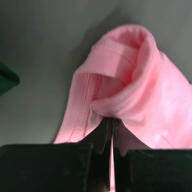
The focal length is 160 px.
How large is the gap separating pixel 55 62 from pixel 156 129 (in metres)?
0.125

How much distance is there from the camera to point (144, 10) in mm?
106

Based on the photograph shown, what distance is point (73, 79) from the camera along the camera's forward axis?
0.370ft

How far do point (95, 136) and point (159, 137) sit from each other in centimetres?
12.0

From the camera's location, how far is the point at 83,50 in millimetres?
108

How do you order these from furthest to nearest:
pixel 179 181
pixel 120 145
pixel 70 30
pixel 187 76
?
pixel 187 76 > pixel 70 30 > pixel 120 145 > pixel 179 181

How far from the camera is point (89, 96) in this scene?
4.82 inches

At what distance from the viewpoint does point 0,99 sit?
0.109 meters

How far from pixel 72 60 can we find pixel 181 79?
99mm

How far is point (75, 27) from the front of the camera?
9.9 centimetres

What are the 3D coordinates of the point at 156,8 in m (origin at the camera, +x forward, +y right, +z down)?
(0.107, 0.042, -0.061)

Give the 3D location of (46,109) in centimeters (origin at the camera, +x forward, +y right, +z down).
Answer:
(12.4, -3.6, 1.0)

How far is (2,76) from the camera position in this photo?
0.274 feet

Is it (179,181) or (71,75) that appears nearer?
(179,181)

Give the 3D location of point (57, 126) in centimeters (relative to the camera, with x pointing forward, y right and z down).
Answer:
(13.6, -3.1, 2.5)

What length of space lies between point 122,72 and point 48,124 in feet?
0.235

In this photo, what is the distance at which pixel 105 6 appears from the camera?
0.097m

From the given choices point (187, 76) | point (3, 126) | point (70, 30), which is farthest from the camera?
point (187, 76)

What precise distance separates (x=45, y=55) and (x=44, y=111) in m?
0.043

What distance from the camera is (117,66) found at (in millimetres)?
108

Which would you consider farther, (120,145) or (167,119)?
(167,119)

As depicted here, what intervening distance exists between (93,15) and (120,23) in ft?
0.064

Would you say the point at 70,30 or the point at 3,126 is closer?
the point at 70,30
